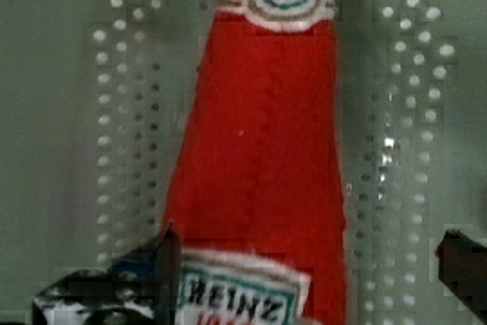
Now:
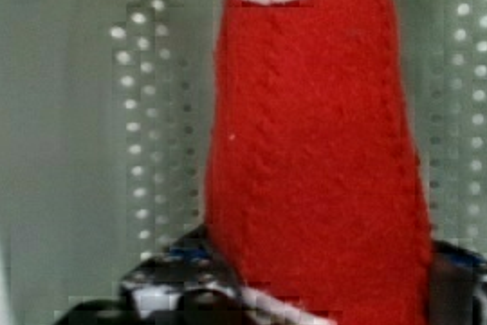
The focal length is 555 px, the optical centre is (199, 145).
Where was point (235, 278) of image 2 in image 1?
on the gripper
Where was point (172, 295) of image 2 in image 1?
moved
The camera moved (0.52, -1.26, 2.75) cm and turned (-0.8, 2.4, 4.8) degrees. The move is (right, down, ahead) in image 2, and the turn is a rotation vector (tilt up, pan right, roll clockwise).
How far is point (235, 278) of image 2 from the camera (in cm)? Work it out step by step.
In image 1: it moves with the camera, so can't triangulate
Depth by eye ≈ 12.5 cm
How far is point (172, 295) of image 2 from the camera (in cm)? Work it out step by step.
In image 1: it moved, so can't triangulate
Depth by eye ≈ 11.2 cm
